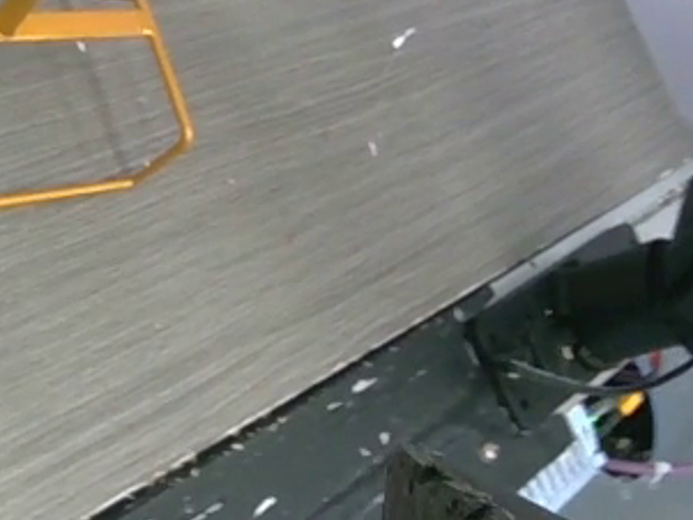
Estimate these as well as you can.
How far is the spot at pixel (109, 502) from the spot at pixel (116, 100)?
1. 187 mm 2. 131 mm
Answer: 1.
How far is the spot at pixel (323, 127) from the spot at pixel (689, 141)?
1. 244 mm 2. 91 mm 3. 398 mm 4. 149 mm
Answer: 3.
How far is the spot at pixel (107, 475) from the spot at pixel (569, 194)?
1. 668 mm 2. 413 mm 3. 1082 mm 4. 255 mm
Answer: 2.
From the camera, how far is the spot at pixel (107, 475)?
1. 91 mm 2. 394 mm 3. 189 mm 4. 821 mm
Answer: 2.
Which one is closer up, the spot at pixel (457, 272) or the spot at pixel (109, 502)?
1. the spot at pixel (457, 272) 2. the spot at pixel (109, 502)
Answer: 2.
